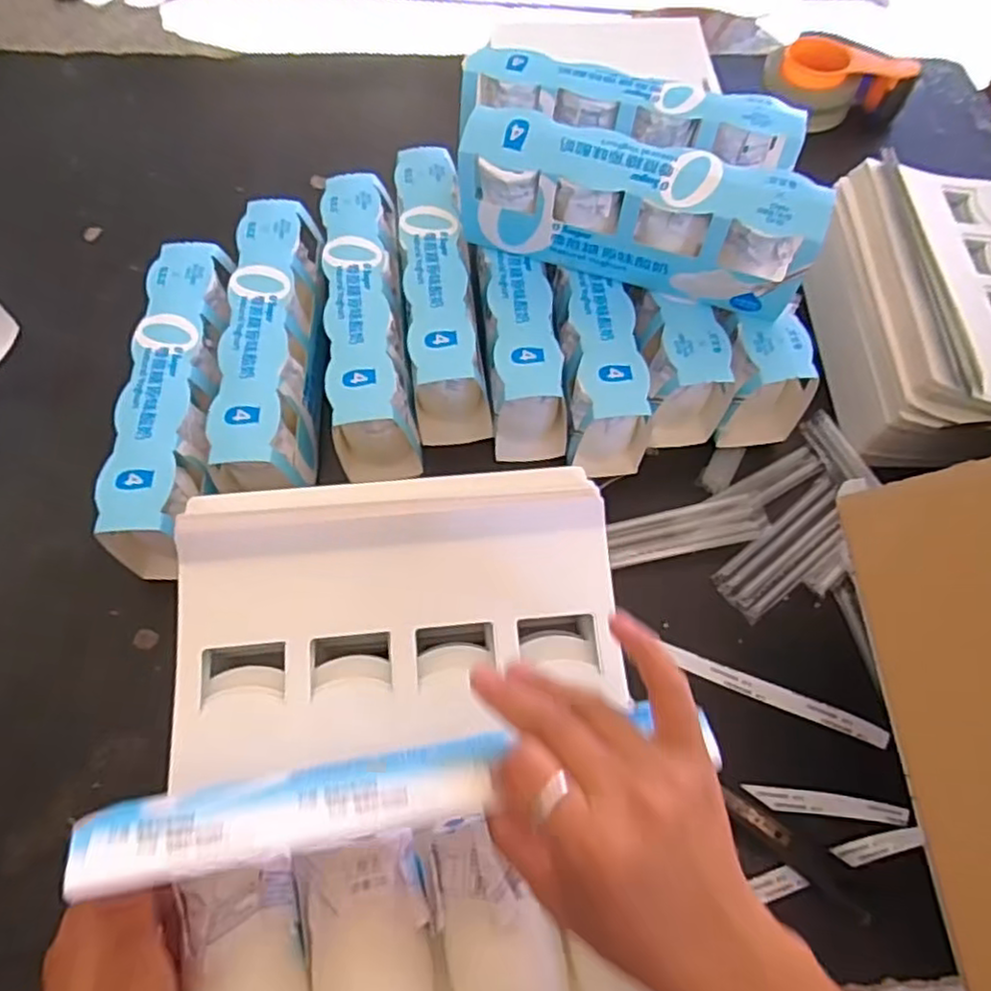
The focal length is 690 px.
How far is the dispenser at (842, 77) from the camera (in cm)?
81.0
